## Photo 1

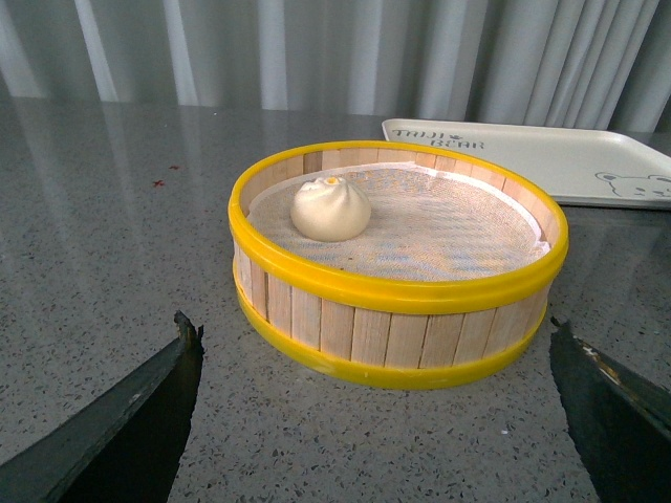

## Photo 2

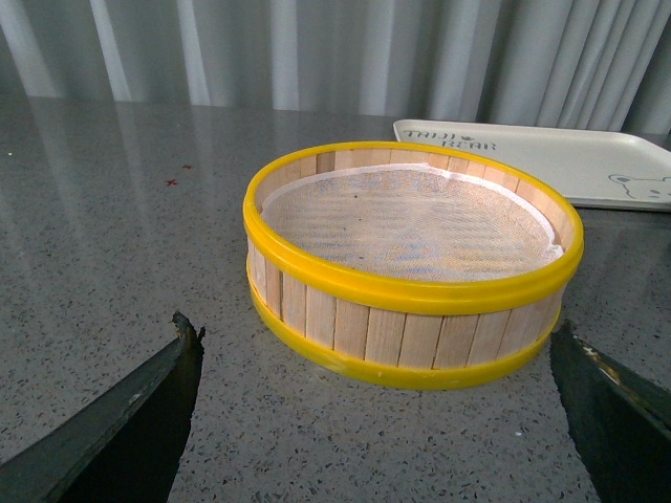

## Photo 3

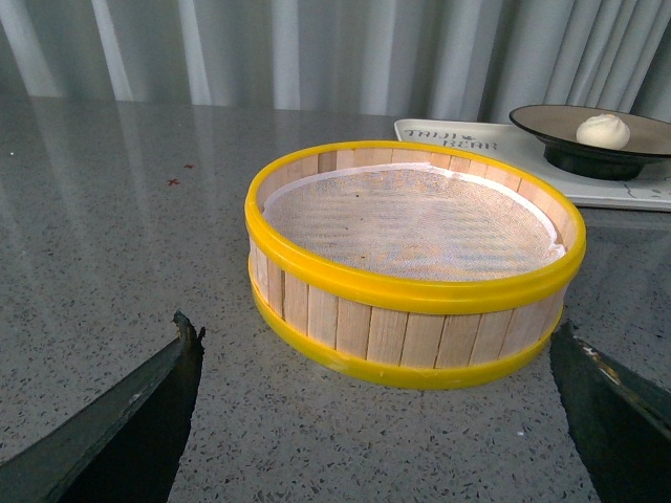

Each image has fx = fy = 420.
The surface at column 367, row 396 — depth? 0.220 metres
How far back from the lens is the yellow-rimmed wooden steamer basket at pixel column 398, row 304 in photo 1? 0.193 metres
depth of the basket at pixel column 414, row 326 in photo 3 0.201 metres
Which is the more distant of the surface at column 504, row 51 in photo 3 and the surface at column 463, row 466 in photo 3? the surface at column 504, row 51 in photo 3
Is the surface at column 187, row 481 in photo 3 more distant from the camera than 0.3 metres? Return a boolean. false
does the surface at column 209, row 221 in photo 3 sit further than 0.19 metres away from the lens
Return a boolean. true
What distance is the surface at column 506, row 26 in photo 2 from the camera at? 0.671 metres
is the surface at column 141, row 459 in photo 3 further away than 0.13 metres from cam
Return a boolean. false
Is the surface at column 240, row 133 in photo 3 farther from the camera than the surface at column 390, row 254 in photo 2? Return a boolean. true
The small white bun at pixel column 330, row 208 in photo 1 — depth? 0.287 metres
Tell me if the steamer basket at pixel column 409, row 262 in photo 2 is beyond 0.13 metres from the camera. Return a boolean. true
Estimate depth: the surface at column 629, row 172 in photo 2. 0.547 metres
